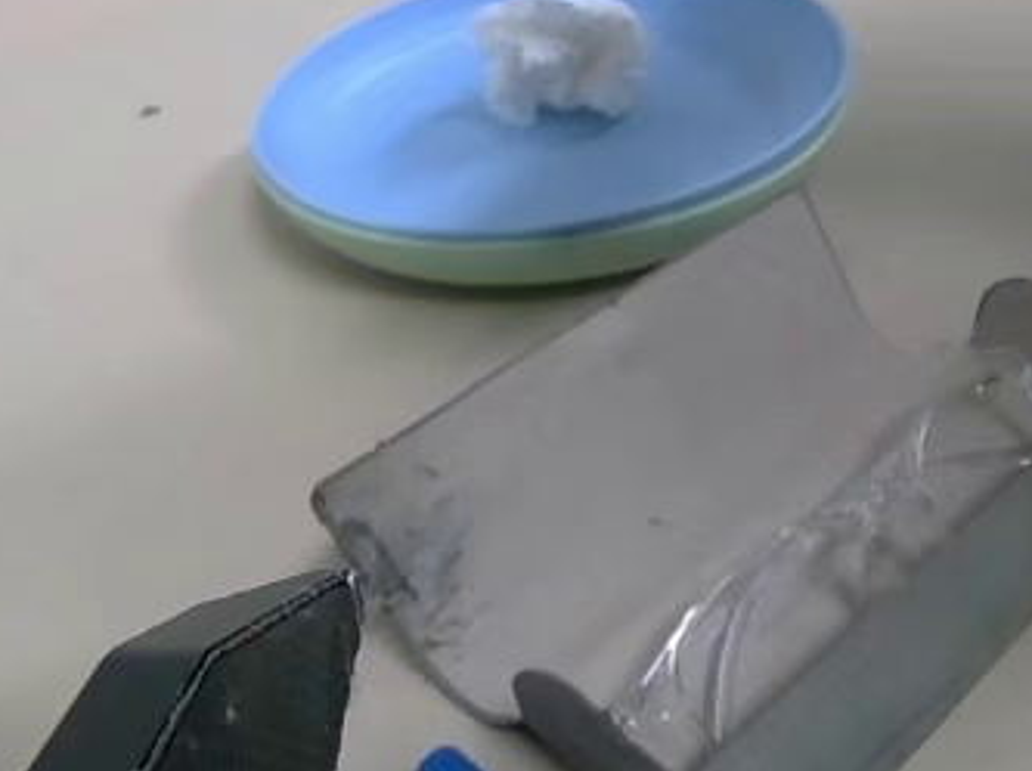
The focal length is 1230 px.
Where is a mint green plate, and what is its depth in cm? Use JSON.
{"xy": [581, 249], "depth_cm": 33.2}
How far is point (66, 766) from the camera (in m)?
0.067
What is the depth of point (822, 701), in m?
0.200
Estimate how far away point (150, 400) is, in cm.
33.2
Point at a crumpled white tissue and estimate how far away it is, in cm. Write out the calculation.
Position in the image: (550, 44)
Edges: (484, 63), (644, 47)
Size in the image = √((644 − 484)² + (63 − 47)²) = 161 px
Actual size ≈ 5.3 cm
Depth = focal length × actual size ÷ size in the image = 1230 × 5.3 ÷ 161 = 40.5 cm
